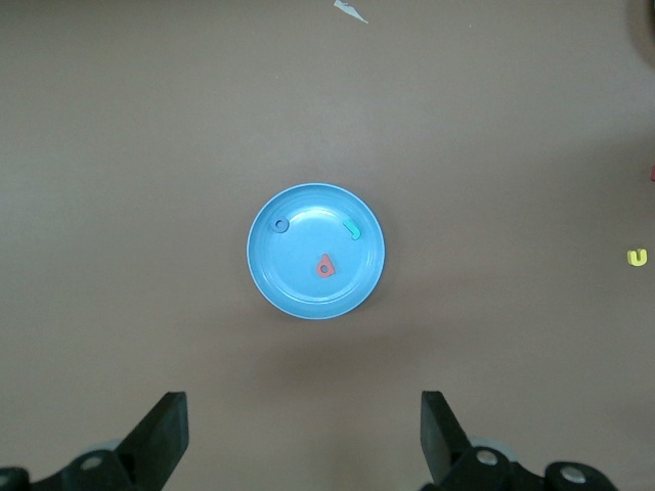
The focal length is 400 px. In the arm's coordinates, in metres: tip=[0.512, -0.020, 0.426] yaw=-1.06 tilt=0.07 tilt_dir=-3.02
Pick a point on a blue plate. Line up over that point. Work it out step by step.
Blue plate: pixel (314, 239)
Spot straight below the gripper: (331, 248)
Offset right in the picture: about -0.024 m
Offset up in the picture: about 0.013 m
Picture right, in the arm's axes = (cos(yaw), sin(yaw)) = (cos(-1.06), sin(-1.06)) = (0.489, -0.872)
Picture up, in the arm's axes = (-sin(yaw), cos(yaw)) = (0.872, 0.489)
Move = offset right * picture right + offset up * picture up = -0.024 * (0.489, -0.872) + 0.013 * (0.872, 0.489) = (0.000, 0.027) m
New position = tip + move = (0.512, -0.020) + (0.000, 0.027) = (0.512, 0.007) m
Distance to move = sqrt(0.000^2 + 0.027^2) = 0.027 m
Lined up already (within 0.02 m)? 0.027 >= 0.02, so no
